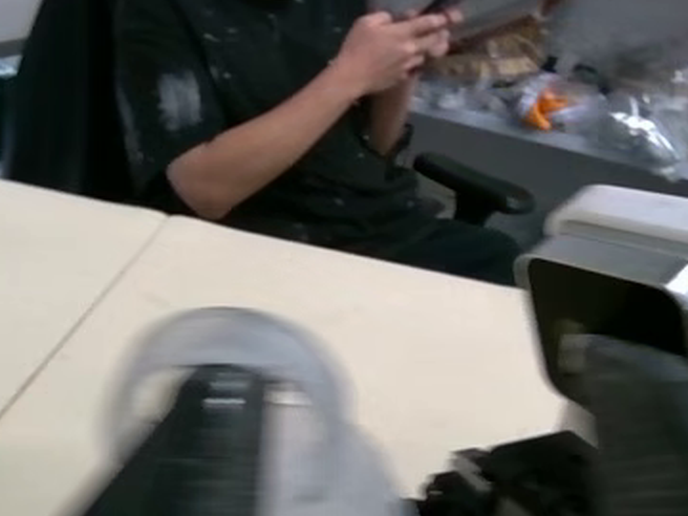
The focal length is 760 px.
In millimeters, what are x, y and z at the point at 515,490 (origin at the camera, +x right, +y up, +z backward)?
(36, -48, -153)

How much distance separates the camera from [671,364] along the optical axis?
92mm

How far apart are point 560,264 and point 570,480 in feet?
0.152

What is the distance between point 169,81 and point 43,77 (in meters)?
0.167

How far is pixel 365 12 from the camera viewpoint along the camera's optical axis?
1140 millimetres

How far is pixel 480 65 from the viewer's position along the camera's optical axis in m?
1.492

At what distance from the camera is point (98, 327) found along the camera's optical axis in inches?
18.38

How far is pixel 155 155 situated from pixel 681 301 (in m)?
0.872

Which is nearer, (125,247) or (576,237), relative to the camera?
(576,237)

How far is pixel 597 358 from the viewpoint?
4.21 inches

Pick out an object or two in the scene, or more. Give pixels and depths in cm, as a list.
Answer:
- black shirt [270,73]: 100.7 cm

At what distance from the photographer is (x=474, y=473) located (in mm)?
165

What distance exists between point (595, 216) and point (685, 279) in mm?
27

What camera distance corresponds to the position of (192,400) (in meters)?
0.093

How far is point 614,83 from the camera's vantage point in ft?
5.002

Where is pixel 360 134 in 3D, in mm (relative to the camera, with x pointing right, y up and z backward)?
(24, 174, -1090)
